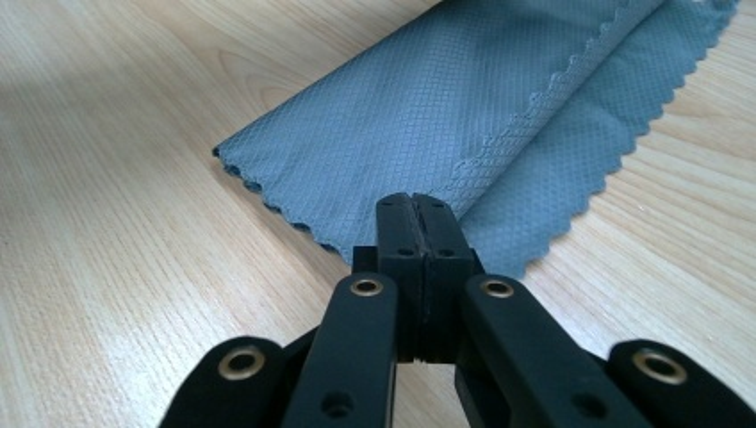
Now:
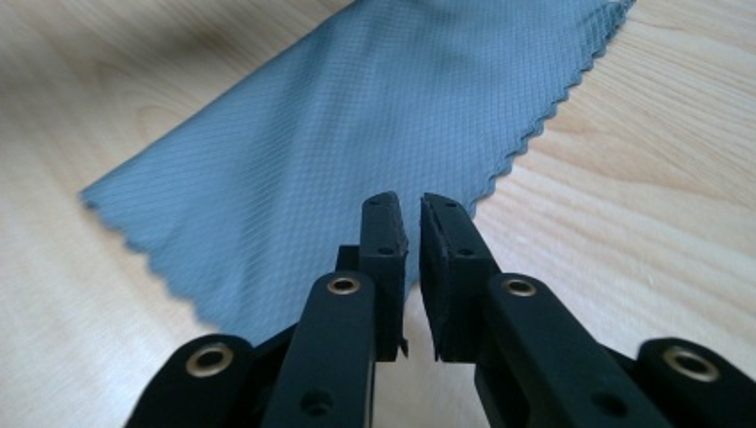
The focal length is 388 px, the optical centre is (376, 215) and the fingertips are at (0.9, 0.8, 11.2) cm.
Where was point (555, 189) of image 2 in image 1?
[684, 168]
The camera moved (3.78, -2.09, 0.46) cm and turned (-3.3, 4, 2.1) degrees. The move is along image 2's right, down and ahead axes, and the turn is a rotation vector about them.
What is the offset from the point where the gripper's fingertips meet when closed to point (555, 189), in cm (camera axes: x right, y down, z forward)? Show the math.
Match in image 1: (684, 168)
Lens distortion: small
Without the rotation = (684, 168) rotated by (3.3, -4, -2.1) degrees = (642, 138)
Disparity in x = 642 − 555 = 87 px
Pixels from centre = 642 − 376 = 266 px
Depth = (focal length × move right − pixels from centre × move ahead) ÷ disparity = (388 × 3.78 − 266 × 0.46) ÷ 87 = (1466.64 − 122.36) ÷ 87 = 1344.28 ÷ 87 = 15.5 cm
Right of the camera = (x − centre x) × depth ÷ focal length = (555 − 376) × 15.5 ÷ 388 = 7.2 cm
Down from the camera = (y − centre y) × depth ÷ focal length = (189 − 215) × 15.5 ÷ 388 = -1.0 cm
Offset = (right, down, depth) − fingertips = (7.2, -1.0, 15.5) − (0.9, 0.8, 11.2) = (6.3, -1.8, 4.3) cm
Between the fingers? no
